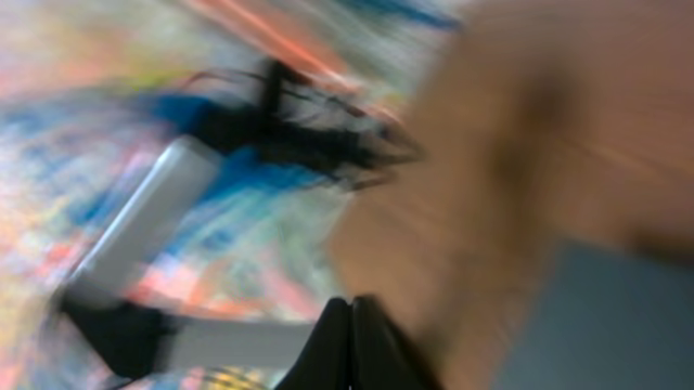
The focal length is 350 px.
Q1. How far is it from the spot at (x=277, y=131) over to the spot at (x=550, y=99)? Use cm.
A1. Roughly 41.8 centimetres

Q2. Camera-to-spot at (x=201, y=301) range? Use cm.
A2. Roughly 108.8 centimetres

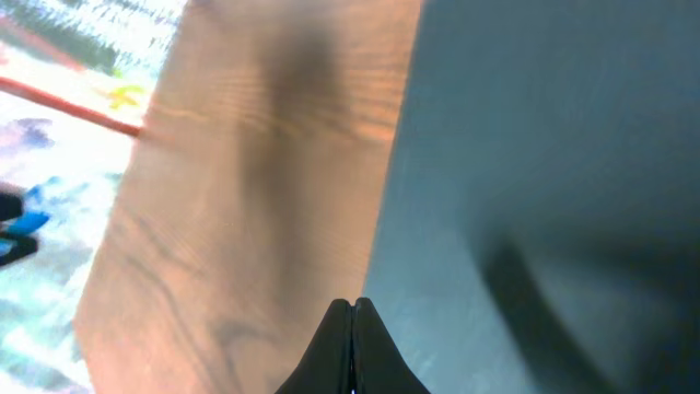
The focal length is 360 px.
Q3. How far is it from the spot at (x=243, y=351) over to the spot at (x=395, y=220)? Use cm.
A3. Roughly 19.8 centimetres

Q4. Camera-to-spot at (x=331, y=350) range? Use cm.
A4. Roughly 6.7 centimetres

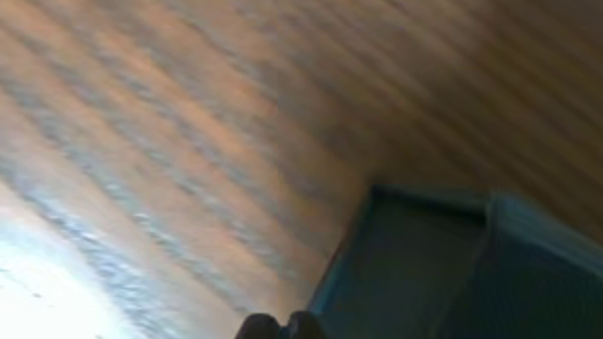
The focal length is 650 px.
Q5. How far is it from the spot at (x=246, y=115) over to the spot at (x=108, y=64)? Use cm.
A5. Roughly 3.8 centimetres

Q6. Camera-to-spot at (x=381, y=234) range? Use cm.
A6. Roughly 16.9 centimetres

